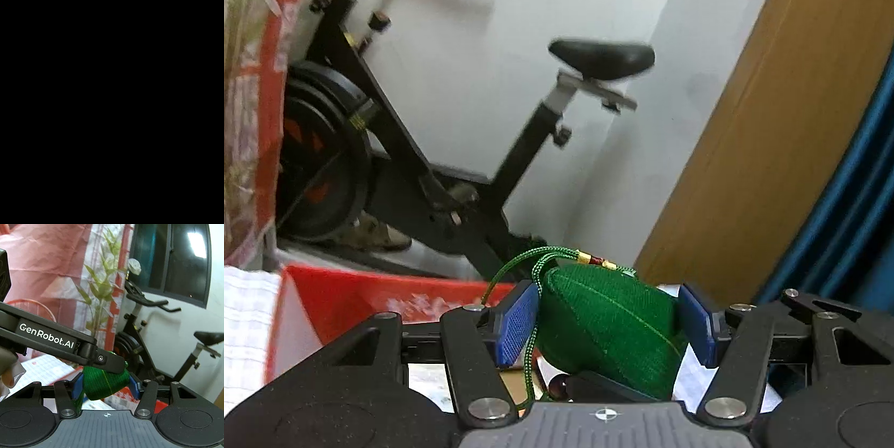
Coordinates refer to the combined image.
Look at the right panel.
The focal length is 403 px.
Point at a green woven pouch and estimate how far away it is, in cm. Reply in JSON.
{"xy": [611, 329], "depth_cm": 13.0}
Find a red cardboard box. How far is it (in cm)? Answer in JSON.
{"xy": [347, 299], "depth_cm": 26.8}
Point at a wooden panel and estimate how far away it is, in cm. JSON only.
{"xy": [793, 72], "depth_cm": 63.9}
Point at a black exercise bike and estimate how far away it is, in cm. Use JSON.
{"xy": [412, 153], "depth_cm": 88.5}
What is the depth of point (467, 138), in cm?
117.0
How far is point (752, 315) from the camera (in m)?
0.098
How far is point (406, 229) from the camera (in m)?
1.008
